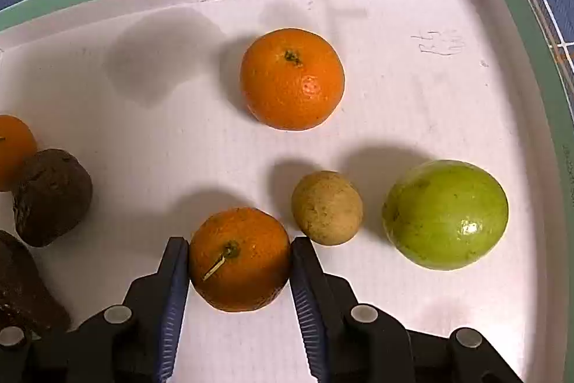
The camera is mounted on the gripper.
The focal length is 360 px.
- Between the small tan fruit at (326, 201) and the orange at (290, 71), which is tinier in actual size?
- the small tan fruit
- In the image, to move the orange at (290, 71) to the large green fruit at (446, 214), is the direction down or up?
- down
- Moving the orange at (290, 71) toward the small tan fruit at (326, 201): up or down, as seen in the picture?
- down
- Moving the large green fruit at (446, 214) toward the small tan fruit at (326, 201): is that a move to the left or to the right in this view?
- left
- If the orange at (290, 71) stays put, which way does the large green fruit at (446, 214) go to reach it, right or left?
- left
